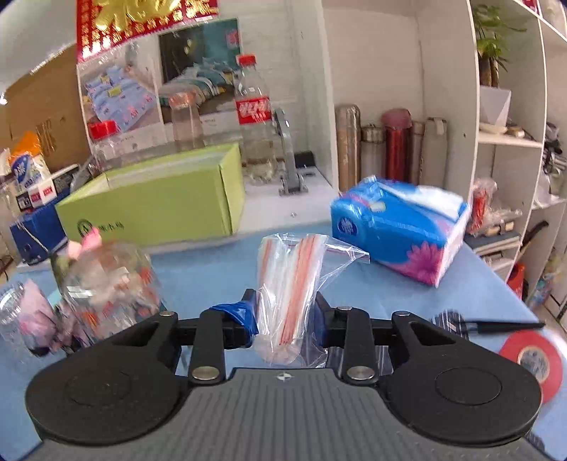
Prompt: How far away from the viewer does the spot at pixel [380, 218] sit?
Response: The camera is 24.0cm from the spot at pixel [380, 218].

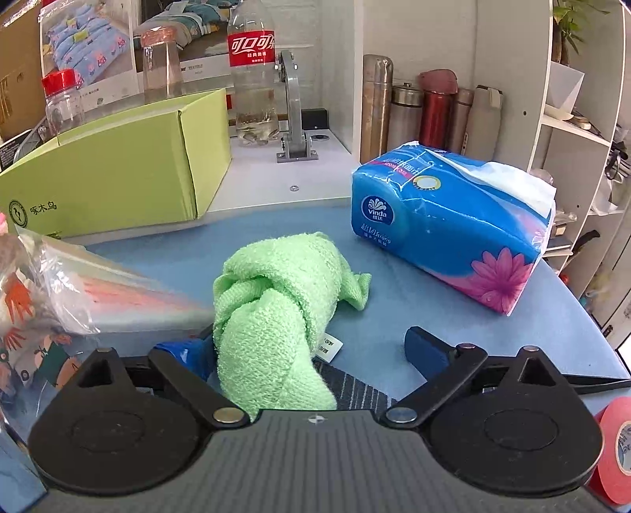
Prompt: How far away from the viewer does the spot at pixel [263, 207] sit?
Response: The camera is 24.2cm from the spot at pixel [263, 207].

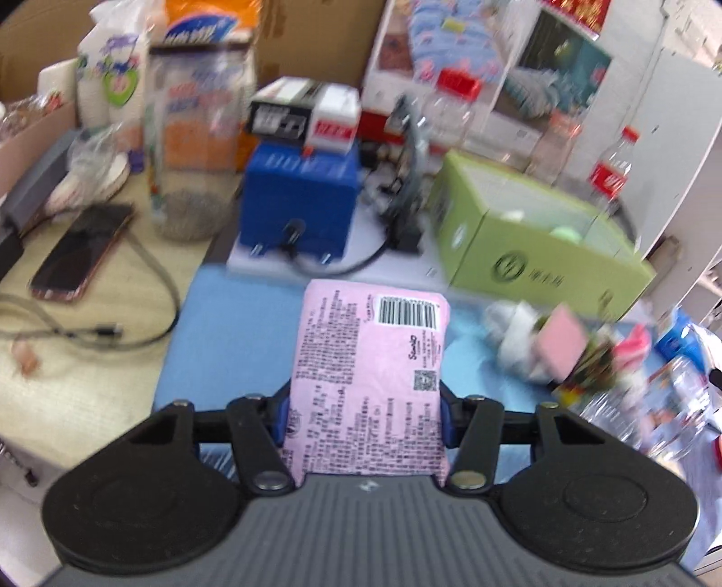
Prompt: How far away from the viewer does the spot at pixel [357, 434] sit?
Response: The camera is 10.0cm from the spot at pixel [357, 434].

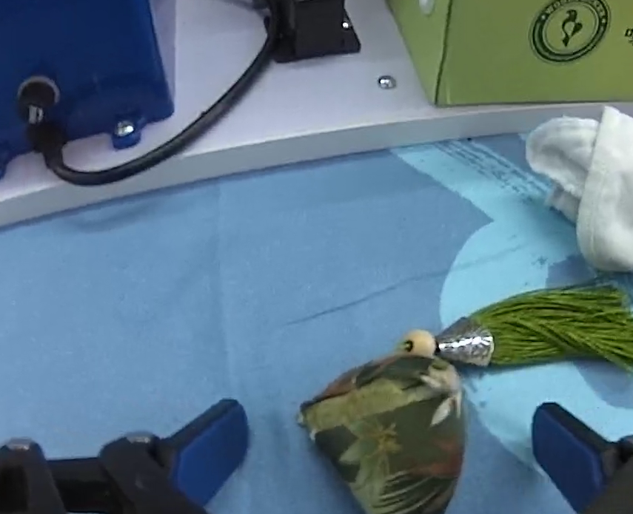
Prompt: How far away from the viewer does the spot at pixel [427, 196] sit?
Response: The camera is 20.3cm from the spot at pixel [427, 196].

